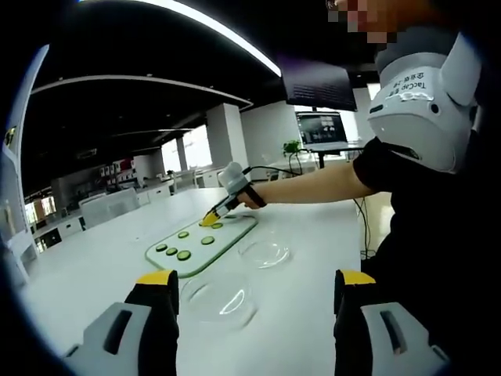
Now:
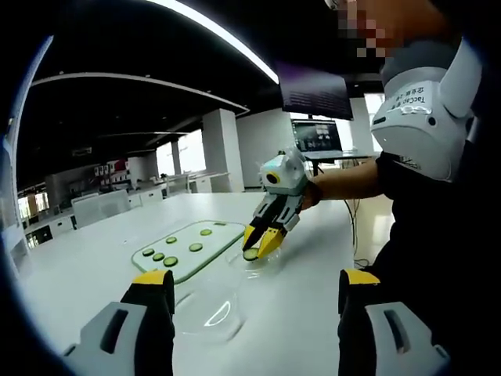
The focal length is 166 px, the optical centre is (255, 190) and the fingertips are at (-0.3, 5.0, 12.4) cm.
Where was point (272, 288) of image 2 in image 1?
[284, 277]
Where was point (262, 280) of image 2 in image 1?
[274, 269]
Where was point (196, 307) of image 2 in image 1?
[211, 297]
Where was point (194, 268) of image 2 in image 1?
[207, 260]
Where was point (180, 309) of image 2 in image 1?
[196, 299]
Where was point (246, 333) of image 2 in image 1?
[259, 320]
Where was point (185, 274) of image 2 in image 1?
[198, 266]
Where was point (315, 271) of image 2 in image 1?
[323, 260]
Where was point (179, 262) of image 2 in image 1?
[192, 255]
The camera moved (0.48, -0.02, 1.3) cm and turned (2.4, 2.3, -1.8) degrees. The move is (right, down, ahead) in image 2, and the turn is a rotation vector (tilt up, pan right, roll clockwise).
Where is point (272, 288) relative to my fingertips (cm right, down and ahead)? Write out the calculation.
Match in image 1: (284, 277)
Lens distortion: too large to triangulate
Depth ≈ 21.1 cm
Right of the camera ≈ 2.5 cm
Down from the camera ≈ 14.3 cm
Offset = (right, down, depth) - fingertips = (2.5, 14.3, 21.1) - (-0.3, 5.0, 12.4) = (2.8, 9.3, 8.7) cm
Would closing now pinch that exact spot? no
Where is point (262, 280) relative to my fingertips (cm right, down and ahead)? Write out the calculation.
Match in image 1: (274, 269)
Lens distortion: too large to triangulate
Depth ≈ 23.5 cm
Right of the camera ≈ 1.1 cm
Down from the camera ≈ 14.1 cm
Offset = (right, down, depth) - fingertips = (1.1, 14.1, 23.5) - (-0.3, 5.0, 12.4) = (1.4, 9.1, 11.1) cm
Would closing now pinch that exact spot? no
